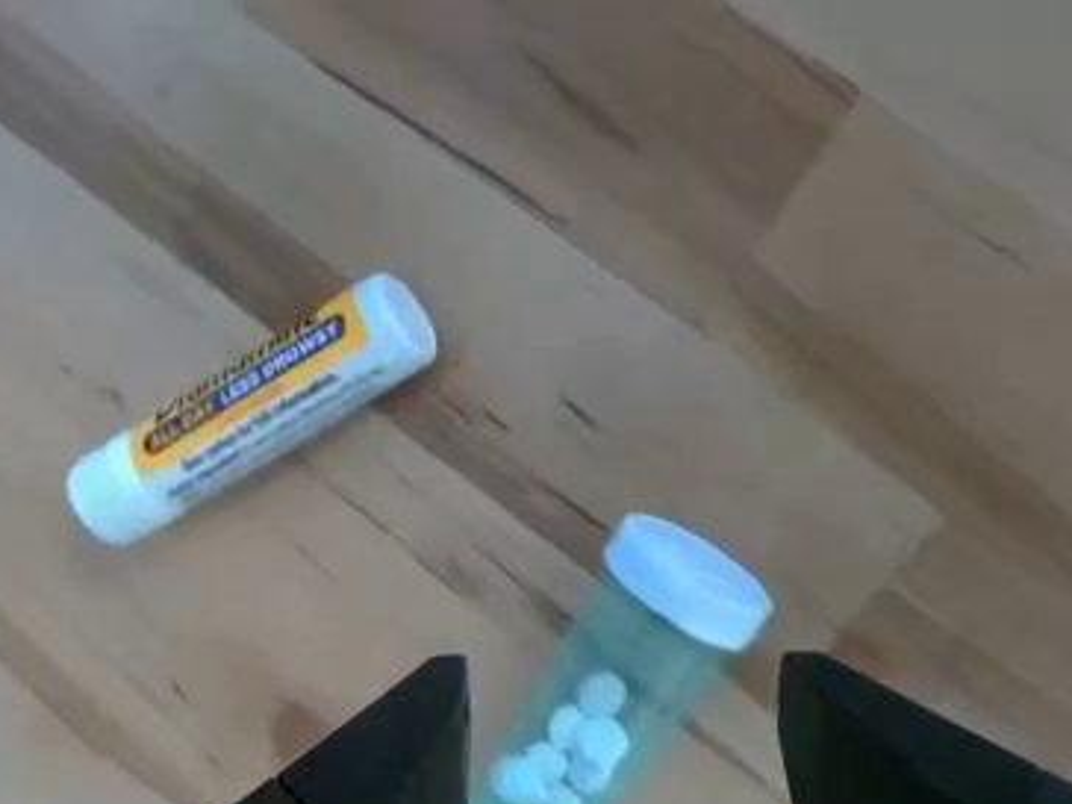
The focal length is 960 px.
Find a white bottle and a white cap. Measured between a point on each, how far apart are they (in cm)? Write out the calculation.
White bottle: pixel (331, 363), depth ~ 15.7 cm
White cap: pixel (670, 566), depth ~ 15.3 cm
Gap across the image ~ 6.4 cm
Depth gap = 15.7 - 15.3 = 0.4 cm
Distance = sqrt(gap across the image**2 + depth gap**2) = sqrt(6.4**2 + 0.4**2) = 6.4 cm
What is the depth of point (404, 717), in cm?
8.7
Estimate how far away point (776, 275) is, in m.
0.151
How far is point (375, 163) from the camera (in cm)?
16.5
